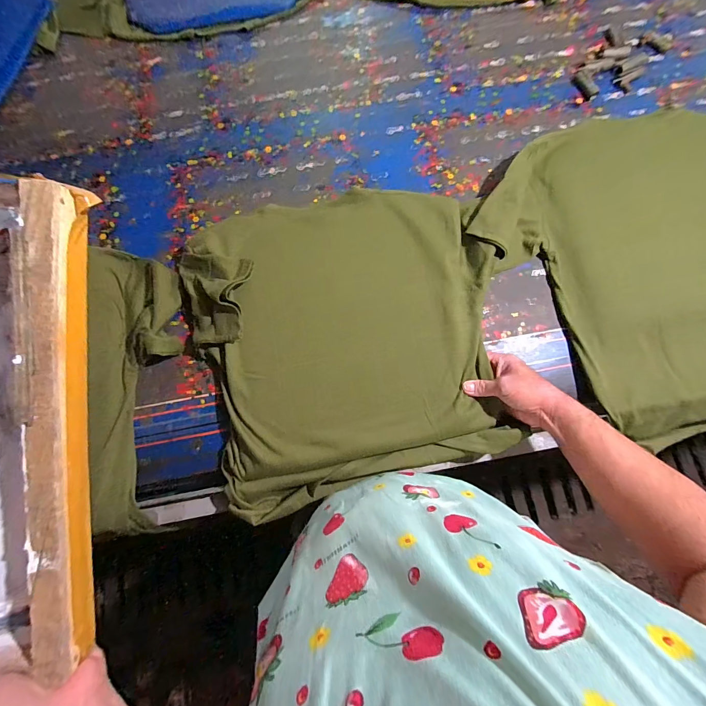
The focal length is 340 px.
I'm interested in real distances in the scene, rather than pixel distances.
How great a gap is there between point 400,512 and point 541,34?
1.001 meters

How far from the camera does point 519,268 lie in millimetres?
583

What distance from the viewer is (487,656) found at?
0.209m

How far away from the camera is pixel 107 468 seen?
0.511 meters

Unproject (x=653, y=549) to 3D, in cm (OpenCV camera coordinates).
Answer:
(31.7, 20.8, 35.3)

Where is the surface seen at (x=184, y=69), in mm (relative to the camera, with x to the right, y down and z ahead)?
(-354, -595, 700)

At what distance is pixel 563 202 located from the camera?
1.995 feet

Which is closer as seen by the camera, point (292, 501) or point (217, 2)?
point (292, 501)

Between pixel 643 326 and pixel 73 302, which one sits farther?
pixel 643 326

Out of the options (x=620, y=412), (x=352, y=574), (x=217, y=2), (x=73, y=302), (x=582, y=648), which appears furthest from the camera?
(x=217, y=2)

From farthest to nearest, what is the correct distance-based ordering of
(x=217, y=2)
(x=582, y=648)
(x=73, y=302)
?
1. (x=217, y=2)
2. (x=73, y=302)
3. (x=582, y=648)

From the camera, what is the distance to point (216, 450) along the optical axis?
1.804ft

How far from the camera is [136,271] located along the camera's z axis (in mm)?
602

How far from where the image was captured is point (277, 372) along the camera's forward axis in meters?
0.545

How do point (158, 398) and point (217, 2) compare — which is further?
point (217, 2)

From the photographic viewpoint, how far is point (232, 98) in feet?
2.220

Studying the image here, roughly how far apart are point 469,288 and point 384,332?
156 mm

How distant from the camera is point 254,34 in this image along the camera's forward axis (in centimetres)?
71.6

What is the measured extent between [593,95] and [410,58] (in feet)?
1.250

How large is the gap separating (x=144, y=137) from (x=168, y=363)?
18.45 inches

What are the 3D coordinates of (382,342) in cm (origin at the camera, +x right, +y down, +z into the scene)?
(4.8, -1.7, 54.5)

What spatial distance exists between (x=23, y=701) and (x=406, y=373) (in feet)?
1.616

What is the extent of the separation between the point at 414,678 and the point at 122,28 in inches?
46.29
